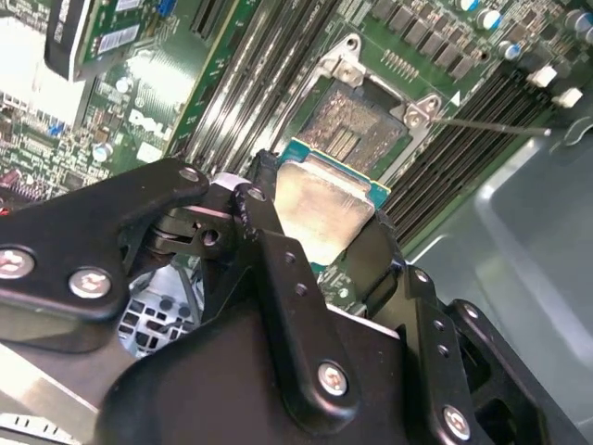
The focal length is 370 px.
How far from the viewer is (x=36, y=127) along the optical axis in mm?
214

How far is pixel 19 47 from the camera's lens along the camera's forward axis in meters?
0.182

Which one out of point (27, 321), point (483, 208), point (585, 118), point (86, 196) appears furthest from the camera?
point (483, 208)

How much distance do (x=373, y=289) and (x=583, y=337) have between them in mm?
93

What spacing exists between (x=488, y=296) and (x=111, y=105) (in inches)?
9.11

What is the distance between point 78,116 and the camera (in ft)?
0.673

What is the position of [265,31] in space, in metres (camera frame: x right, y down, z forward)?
(-0.014, -0.094, 0.181)

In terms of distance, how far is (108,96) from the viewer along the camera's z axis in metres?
0.203

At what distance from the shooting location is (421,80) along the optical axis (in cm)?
19.5

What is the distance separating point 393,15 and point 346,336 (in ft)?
0.526

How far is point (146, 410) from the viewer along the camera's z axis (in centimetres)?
5.0

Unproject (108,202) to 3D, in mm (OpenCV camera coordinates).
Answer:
(-40, -4, 79)

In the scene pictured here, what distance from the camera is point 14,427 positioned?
0.834 ft

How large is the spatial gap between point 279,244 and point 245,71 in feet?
0.443

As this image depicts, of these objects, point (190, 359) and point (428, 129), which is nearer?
point (190, 359)

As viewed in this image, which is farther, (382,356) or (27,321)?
(382,356)

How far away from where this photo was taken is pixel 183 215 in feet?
0.324

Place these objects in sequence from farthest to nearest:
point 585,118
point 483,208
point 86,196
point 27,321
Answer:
point 483,208
point 585,118
point 86,196
point 27,321

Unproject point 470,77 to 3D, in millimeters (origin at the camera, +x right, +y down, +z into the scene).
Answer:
(93, -76, 194)

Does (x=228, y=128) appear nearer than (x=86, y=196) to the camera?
No

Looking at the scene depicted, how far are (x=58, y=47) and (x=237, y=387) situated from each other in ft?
0.430

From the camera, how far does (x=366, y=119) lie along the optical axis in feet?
0.674

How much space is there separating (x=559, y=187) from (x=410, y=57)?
0.334 ft
